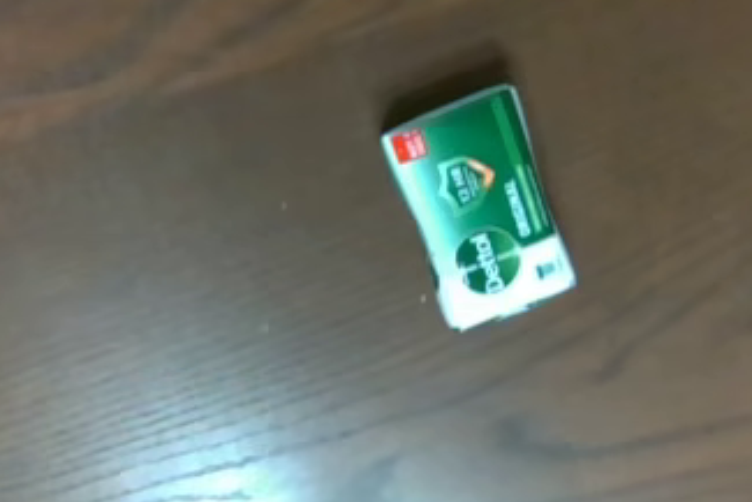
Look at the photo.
the green packet actual length (cm): 9
the green packet est. width (cm): 5
the green packet z-depth (cm): 29
